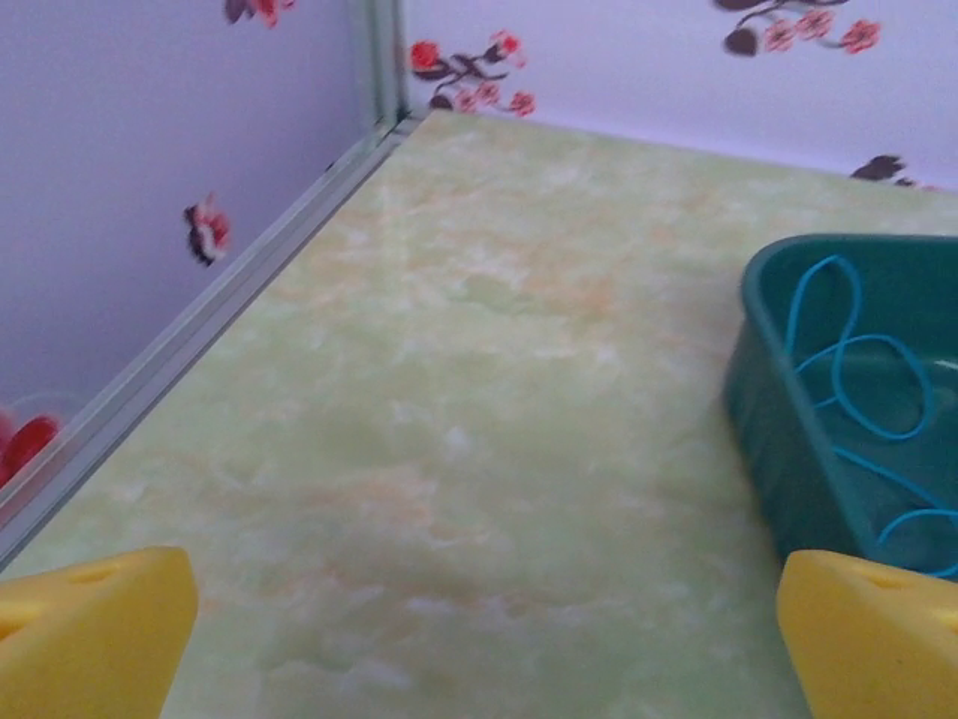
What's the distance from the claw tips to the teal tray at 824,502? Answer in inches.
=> 4.7
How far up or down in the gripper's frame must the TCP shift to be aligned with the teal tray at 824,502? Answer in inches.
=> down: 1.7
